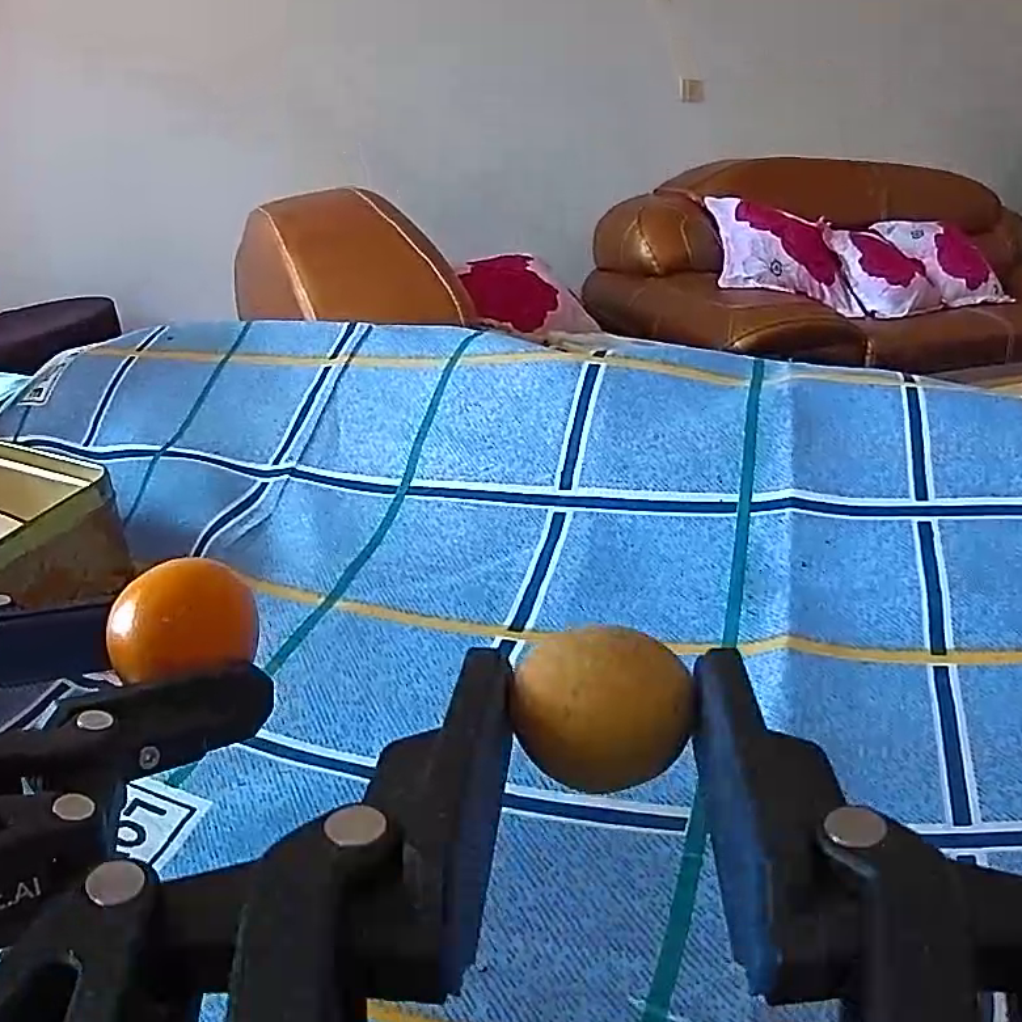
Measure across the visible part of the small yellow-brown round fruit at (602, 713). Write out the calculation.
Physical size ≈ 2.4 cm
Edge pixels: (602, 626), (602, 793)
Size in the image = 793 − 626 = 167 px
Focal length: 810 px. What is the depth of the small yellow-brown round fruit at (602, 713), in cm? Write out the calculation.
Depth = focal length × physical size / size in the image = 810 × 2.4 / 167 = 11.6 cm
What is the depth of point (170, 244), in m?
2.21
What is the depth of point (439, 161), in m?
2.47
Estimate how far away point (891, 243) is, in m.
2.61
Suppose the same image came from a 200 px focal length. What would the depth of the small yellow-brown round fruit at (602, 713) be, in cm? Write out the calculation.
Depth = focal length × physical size / size in the image = 200 × 2.4 / 167 = 2.9 cm
